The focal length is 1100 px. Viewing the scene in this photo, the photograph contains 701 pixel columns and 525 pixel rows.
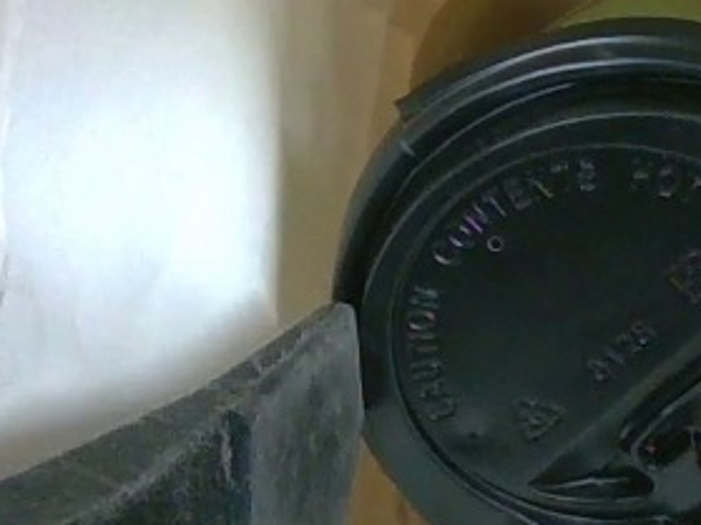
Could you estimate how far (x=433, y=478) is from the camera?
157mm

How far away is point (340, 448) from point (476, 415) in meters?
0.024

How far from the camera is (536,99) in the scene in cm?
13.7

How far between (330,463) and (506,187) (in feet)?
0.130

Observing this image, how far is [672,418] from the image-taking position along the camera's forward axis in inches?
5.79

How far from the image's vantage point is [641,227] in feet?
0.454

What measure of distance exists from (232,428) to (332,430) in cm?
3.0

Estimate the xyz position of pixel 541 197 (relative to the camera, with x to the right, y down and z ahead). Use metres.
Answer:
(0.024, -0.008, 0.139)

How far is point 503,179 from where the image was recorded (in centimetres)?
13.8

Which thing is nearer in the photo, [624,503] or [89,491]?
[89,491]

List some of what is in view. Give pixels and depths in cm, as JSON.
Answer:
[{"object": "black-lidded cup", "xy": [631, 342], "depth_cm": 14.5}]

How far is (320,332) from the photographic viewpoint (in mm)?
133

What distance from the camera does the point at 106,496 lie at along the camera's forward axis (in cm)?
9.0

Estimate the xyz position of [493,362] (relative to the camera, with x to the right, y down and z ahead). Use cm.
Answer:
(2.0, 1.4, 15.0)

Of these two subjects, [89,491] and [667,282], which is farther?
[667,282]

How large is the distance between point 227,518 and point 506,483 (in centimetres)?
6.1

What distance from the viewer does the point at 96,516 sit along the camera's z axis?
8.5 centimetres
